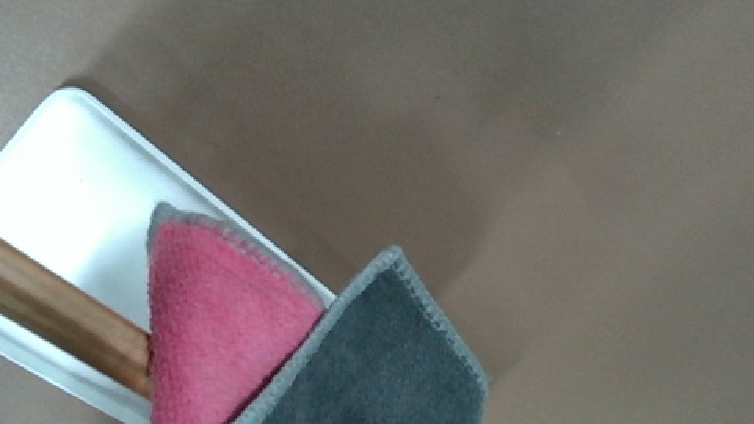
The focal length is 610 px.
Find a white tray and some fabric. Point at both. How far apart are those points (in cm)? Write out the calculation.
White tray: pixel (71, 192), depth ≈ 22.8 cm
Fabric: pixel (231, 311), depth ≈ 15.6 cm
Offset across the image ≈ 7.8 cm
Depth offset = 22.8 - 15.6 = 7.2 cm
Total distance = √(offset across the image² + depth offset²) = √(7.8² + 7.2²) = 10.6 cm
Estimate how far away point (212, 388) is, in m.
0.15
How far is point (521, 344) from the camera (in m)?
0.32
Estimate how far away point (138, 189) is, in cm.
23.2
